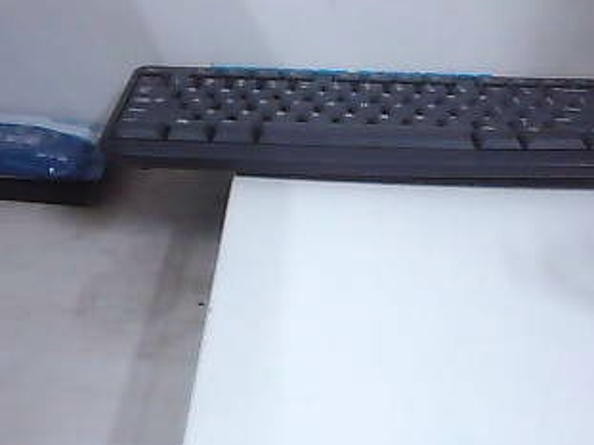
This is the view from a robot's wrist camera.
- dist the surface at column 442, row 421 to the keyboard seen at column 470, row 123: 23 centimeters.
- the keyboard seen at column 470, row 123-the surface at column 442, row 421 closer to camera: The surface at column 442, row 421.
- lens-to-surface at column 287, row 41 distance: 56 centimeters.
